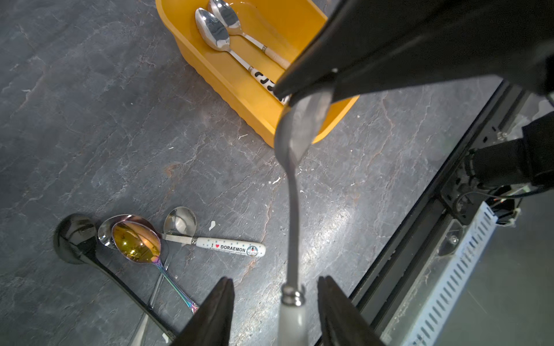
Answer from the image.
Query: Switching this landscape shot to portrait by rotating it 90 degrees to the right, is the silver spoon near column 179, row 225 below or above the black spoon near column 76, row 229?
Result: below
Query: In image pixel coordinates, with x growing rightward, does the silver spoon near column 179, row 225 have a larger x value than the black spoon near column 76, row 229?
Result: yes
